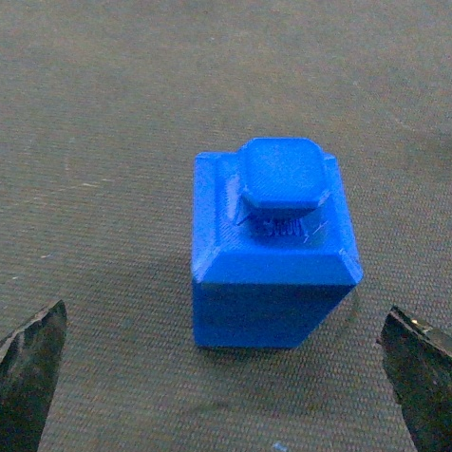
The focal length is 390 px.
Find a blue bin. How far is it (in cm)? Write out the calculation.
Location: (275, 258)
Edge pixels: (193, 243), (355, 243)
Size in the image = 355 - 193 = 162 px
Actual size ≈ 4.3 cm
Depth = focal length · actual size / size in the image = 390 · 4.3 / 162 = 10.4 cm
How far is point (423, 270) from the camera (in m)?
0.18
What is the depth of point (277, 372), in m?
0.16
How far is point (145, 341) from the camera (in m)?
0.16
